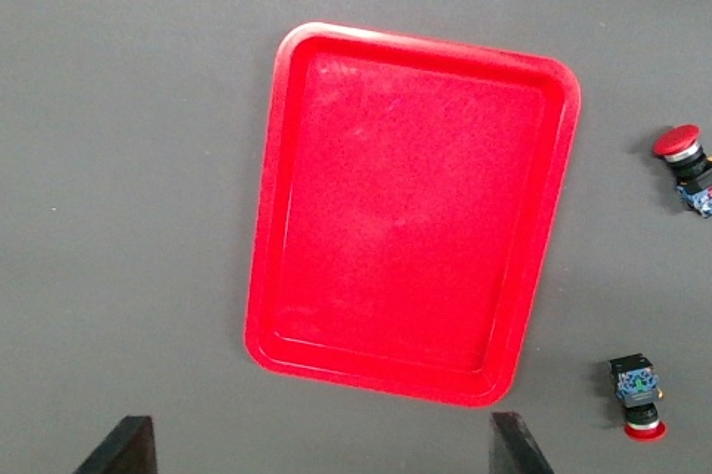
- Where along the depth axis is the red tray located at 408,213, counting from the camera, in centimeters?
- 54.8 centimeters
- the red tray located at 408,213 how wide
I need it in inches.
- 10.6 inches
